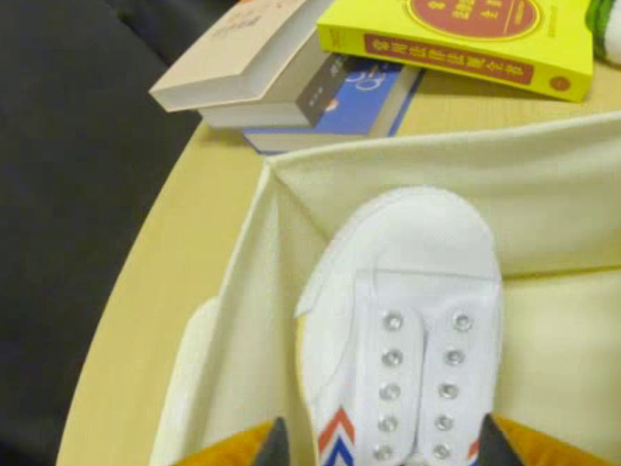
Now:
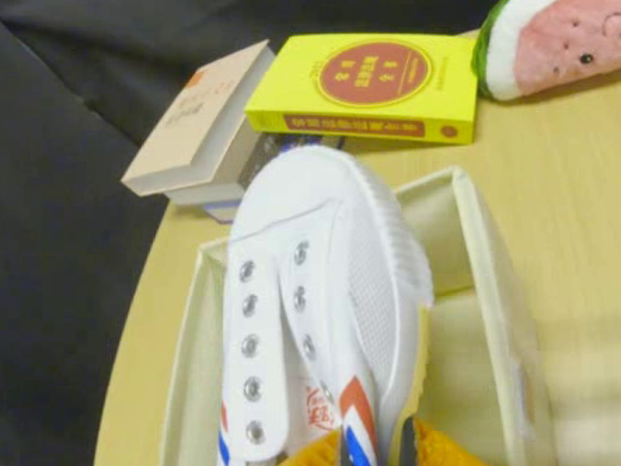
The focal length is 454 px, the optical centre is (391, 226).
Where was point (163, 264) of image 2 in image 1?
[183, 192]
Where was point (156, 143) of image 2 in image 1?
[197, 54]
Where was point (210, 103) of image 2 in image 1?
[270, 17]
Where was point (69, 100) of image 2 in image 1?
[102, 12]
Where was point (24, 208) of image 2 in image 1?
[31, 123]
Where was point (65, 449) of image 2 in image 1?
[37, 392]
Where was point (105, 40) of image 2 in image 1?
out of view
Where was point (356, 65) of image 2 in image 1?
out of view
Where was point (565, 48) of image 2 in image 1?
out of view
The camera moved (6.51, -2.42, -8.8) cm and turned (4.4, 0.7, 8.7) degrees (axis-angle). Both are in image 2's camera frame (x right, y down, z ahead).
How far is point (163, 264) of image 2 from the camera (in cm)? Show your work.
In image 1: (183, 192)
Lens distortion: too large to triangulate
Depth by eye: about 59.6 cm
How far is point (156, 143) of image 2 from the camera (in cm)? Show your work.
In image 1: (197, 54)
Lens distortion: too large to triangulate
Depth by eye: about 56.5 cm
